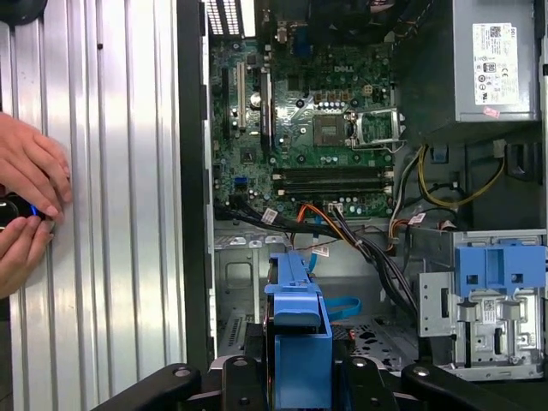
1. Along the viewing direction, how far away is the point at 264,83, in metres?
0.423
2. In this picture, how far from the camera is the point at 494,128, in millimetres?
351
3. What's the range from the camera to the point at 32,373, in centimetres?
47.3
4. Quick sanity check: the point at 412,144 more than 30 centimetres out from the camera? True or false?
True.
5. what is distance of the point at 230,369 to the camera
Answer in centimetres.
10.5
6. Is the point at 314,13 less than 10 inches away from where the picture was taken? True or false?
False.
